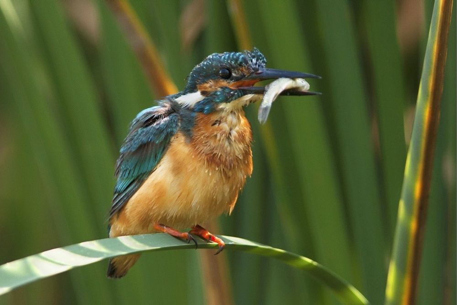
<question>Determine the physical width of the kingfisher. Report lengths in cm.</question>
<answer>Approx. 5.9 centimeters</answer>
